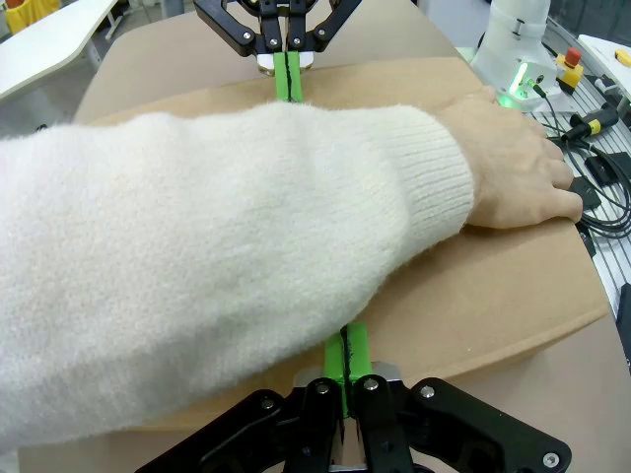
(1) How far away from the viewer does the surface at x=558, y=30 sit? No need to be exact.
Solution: Approximately 217 cm.
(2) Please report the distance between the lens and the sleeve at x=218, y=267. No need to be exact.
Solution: About 9 cm from the camera.
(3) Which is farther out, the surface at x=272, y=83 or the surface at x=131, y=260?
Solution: Farther: the surface at x=272, y=83
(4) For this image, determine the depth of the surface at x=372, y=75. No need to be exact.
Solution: I'd say 26 cm.
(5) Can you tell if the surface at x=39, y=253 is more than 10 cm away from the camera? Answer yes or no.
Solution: no
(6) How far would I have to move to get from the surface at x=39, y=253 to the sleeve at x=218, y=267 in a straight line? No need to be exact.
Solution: Approximately 5 cm.
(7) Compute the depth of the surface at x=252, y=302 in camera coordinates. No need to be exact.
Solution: About 10 cm from the camera.
